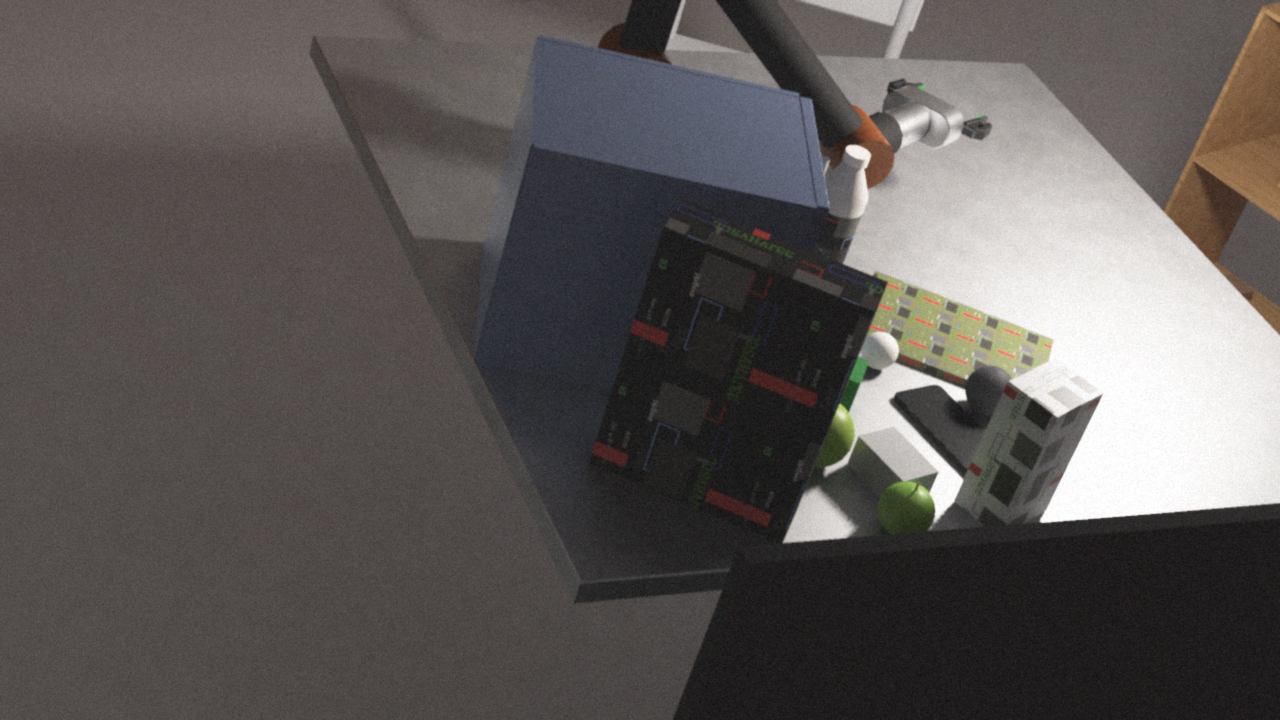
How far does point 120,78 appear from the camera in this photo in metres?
3.873

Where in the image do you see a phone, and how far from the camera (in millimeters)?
(943, 422), 2321 millimeters

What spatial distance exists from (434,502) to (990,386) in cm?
109.4

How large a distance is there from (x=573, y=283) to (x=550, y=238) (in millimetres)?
60

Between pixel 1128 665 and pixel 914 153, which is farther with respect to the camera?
pixel 914 153

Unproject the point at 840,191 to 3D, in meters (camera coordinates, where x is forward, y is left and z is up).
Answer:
(2.413, -0.234, 0.197)

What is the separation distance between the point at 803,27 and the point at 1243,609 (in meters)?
3.023

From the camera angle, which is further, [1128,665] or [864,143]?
[864,143]

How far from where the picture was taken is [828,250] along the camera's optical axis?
2453 millimetres

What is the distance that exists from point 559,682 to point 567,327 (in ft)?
2.905

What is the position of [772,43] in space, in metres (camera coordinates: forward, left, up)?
(2.450, -0.157, 0.376)

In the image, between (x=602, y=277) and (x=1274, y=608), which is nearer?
(x=1274, y=608)

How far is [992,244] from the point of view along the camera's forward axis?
8.825ft

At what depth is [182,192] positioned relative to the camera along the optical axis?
362.8cm

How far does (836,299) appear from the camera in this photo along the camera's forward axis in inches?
75.78

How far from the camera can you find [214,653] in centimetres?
278.4

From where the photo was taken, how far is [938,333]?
2.464 meters

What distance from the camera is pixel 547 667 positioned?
2925 millimetres

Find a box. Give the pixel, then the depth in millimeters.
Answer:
(1028, 445), 2130 millimeters
